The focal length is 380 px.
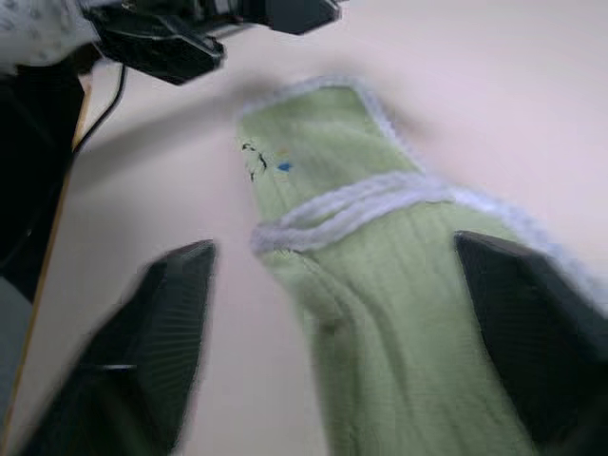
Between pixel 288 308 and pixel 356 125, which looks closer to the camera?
pixel 288 308

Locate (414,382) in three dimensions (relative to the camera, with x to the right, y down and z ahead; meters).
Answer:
(0.043, 0.057, 0.139)

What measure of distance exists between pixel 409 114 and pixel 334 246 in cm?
14.6

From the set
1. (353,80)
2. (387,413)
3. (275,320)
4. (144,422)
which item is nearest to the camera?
(144,422)

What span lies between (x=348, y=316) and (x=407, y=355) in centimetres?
2.9

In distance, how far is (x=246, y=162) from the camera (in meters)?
0.27

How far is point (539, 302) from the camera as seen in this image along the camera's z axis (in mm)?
67

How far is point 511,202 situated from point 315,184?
0.11 meters

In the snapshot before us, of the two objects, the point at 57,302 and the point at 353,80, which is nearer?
the point at 57,302

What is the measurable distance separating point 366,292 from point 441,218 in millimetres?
55

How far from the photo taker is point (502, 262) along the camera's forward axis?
8.0 centimetres

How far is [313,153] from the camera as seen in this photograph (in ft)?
0.85

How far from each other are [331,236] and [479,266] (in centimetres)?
10.7

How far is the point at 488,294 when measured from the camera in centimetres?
8.4

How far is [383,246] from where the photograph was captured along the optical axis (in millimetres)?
182

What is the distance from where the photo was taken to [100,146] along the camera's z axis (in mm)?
338

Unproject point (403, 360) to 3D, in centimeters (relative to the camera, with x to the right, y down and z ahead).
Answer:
(4.1, 5.1, 14.5)

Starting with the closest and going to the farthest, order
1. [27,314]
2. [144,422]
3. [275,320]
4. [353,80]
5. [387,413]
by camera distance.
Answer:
[144,422] < [387,413] < [275,320] < [27,314] < [353,80]

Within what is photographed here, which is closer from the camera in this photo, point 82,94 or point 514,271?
point 514,271

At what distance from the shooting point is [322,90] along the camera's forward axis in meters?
0.32

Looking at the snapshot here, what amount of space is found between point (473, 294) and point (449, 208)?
10.7 centimetres

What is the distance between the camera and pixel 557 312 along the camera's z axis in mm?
64

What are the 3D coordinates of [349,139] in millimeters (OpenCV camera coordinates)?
(36, -63, 265)
